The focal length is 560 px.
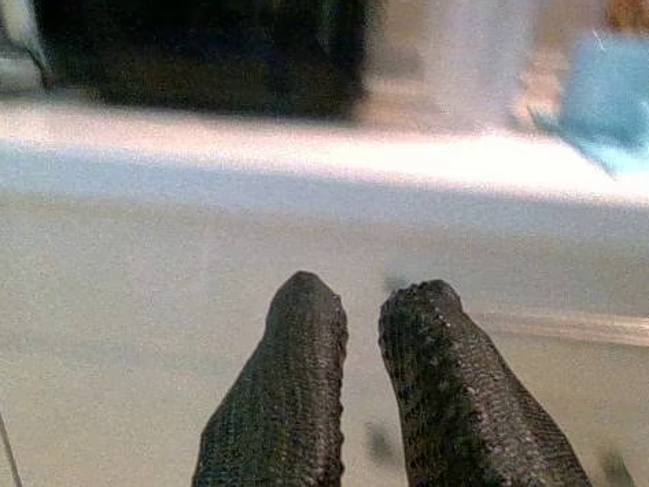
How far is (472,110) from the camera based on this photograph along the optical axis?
472 millimetres

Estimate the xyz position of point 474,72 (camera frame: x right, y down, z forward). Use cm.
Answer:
(12.5, -14.4, 46.3)

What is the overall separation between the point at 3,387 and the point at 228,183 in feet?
1.021

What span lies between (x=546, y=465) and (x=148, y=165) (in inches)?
13.68

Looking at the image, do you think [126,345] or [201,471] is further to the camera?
[126,345]

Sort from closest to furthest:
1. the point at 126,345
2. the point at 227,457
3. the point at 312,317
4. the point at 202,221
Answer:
the point at 227,457
the point at 312,317
the point at 202,221
the point at 126,345

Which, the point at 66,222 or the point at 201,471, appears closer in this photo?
the point at 201,471

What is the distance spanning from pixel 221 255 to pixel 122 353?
13.4cm

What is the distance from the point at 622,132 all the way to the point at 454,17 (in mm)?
172

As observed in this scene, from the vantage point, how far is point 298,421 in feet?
0.204

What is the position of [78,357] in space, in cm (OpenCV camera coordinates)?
(-20.8, 9.7, 46.0)

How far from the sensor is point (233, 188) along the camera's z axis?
36.5 centimetres

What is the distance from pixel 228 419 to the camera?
0.066 meters

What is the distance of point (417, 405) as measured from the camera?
0.075 metres

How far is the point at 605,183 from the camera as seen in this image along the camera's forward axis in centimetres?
36.6

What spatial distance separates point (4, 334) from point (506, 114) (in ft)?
1.540

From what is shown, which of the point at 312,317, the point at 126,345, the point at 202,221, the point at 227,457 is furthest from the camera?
the point at 126,345

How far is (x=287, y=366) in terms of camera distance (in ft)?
0.229

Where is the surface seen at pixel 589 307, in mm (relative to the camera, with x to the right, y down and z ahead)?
(183, 45, 376)

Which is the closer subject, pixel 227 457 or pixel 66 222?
pixel 227 457

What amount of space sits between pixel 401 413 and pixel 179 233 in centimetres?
33.3

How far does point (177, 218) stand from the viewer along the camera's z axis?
384 millimetres

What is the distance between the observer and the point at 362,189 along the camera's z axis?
1.189 ft
